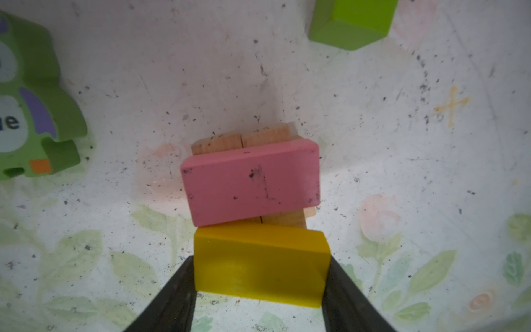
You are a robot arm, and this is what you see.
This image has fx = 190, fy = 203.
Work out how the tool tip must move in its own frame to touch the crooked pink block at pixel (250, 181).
Left: 3mm / up: 43mm / forward: 8mm.

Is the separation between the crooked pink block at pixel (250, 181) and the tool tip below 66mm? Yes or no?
Yes.

